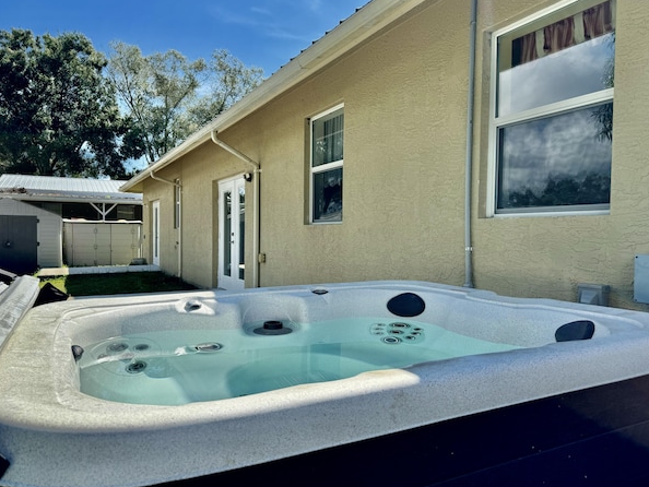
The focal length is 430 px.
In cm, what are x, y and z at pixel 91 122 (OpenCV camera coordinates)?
(-1327, -686, 2444)

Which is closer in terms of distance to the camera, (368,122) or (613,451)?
(613,451)

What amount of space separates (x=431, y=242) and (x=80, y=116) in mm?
26887

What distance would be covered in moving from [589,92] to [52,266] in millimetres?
14972

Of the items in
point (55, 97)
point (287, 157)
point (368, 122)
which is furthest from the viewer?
point (55, 97)

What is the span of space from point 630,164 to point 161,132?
2576 centimetres

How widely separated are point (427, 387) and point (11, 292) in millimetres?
2184

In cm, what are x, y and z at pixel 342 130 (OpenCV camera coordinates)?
(20, -128, 486)

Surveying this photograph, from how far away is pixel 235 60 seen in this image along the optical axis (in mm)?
23265

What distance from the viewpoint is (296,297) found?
304cm

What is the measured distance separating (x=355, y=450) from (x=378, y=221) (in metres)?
3.22

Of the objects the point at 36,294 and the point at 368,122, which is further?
the point at 368,122

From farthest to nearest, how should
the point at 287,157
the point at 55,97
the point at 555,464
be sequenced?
1. the point at 55,97
2. the point at 287,157
3. the point at 555,464

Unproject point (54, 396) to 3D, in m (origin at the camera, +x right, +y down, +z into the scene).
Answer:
(-0.64, 0.36, 1.00)

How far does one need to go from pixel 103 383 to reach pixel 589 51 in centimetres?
319

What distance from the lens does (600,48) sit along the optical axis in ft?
8.22

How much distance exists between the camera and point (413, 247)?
370cm

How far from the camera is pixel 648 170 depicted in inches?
87.3

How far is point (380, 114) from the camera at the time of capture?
4.08m

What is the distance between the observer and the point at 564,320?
6.87 feet

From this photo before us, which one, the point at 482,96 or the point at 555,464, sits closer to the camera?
the point at 555,464

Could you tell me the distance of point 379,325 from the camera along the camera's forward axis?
3.04 meters

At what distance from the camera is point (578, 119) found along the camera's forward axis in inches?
103
